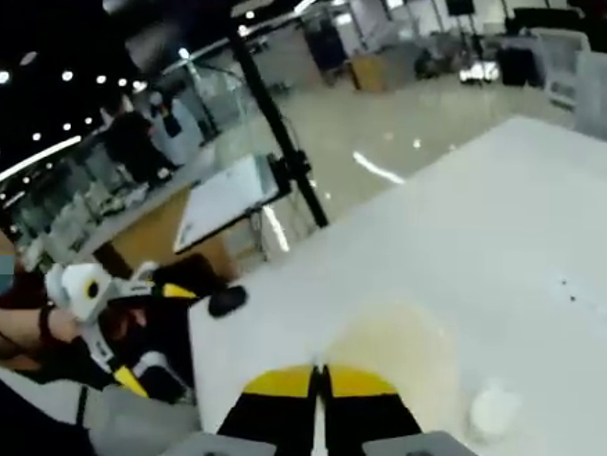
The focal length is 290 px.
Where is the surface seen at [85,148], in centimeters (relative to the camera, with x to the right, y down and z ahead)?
(-438.7, -160.2, 456.3)

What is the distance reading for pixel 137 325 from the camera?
0.366 metres

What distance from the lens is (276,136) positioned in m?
0.681

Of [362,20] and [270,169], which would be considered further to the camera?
[362,20]

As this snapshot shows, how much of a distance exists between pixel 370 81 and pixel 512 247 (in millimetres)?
4968

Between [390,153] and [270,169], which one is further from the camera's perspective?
[390,153]

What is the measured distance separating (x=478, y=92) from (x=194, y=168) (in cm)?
385.6

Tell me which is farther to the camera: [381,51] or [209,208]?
[381,51]

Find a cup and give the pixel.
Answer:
(403, 340)

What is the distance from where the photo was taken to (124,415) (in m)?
0.306

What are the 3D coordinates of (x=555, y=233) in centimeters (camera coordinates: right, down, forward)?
(45.7, 0.7, 39.3)

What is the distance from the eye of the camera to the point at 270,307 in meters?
0.561

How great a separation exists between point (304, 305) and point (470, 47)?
17.335 feet

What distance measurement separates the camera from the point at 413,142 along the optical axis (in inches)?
112.05

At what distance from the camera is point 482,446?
219 millimetres

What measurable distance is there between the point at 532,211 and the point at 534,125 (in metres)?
0.494

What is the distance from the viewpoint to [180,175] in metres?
1.981

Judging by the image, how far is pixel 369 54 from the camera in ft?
14.245
